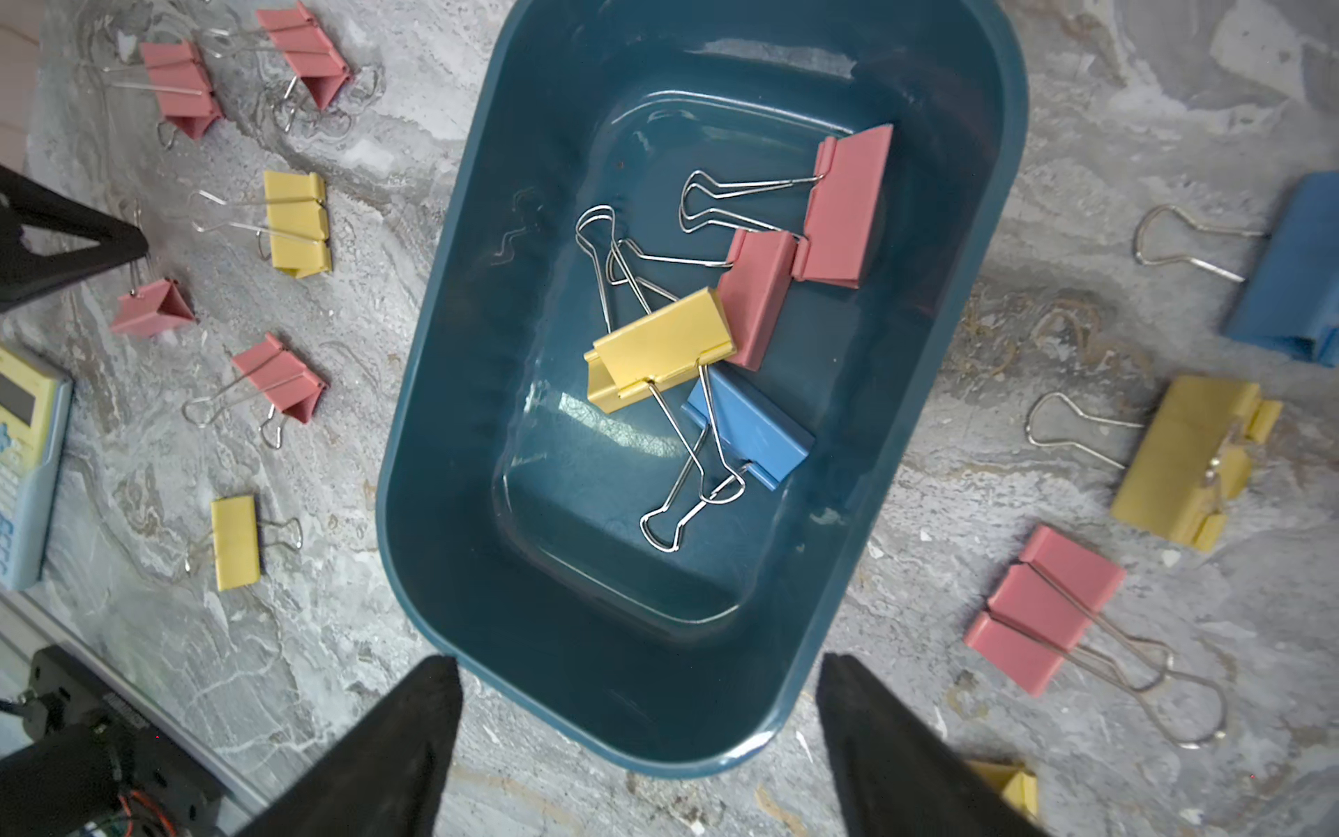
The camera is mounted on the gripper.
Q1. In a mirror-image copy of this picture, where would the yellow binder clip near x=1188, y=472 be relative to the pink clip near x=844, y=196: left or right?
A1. left

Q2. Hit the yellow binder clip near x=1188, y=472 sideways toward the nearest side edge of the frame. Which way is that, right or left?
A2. right

